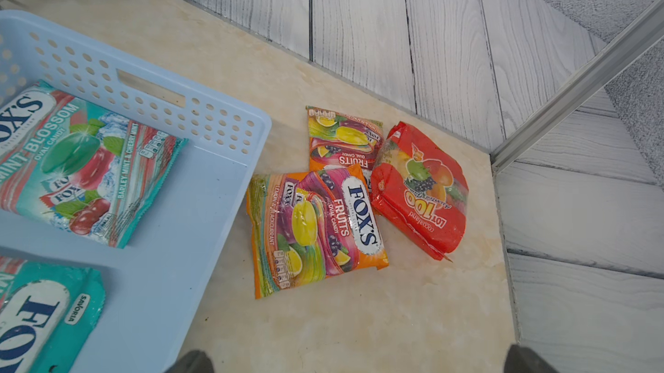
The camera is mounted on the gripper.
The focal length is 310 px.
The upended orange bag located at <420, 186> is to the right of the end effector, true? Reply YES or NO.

YES

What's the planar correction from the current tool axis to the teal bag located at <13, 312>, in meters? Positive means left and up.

0.254, -0.093

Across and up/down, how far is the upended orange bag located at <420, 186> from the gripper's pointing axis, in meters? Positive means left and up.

-0.077, -0.107

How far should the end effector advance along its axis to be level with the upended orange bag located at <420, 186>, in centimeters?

30.4

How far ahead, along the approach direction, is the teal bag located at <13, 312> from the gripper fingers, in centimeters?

9.5

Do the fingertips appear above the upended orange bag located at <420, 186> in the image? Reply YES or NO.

NO

